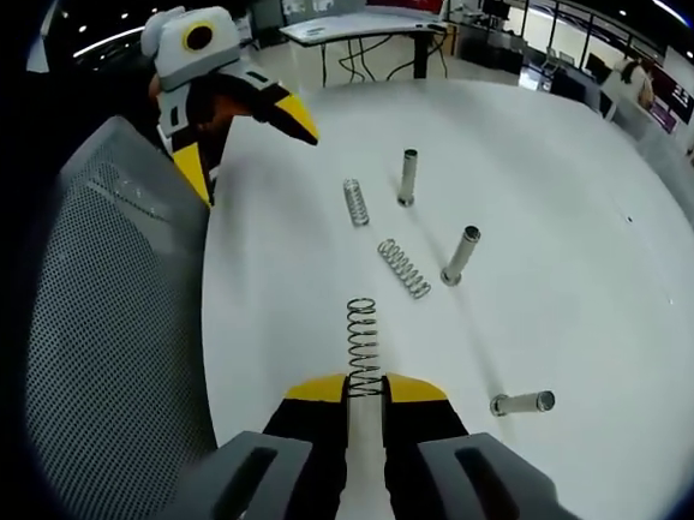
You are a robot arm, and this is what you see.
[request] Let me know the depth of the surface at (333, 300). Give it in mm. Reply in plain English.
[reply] Depth: 190 millimetres.
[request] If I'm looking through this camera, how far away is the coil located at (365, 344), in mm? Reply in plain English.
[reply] Its depth is about 169 millimetres.
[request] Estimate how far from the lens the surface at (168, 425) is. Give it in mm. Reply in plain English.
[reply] Its depth is about 132 millimetres.
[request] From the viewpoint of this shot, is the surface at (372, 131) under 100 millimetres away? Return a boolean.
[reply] false
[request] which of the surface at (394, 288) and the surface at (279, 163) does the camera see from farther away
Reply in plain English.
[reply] The surface at (279, 163) is deeper.
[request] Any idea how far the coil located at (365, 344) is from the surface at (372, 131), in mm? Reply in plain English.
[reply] About 285 millimetres, straight-line.
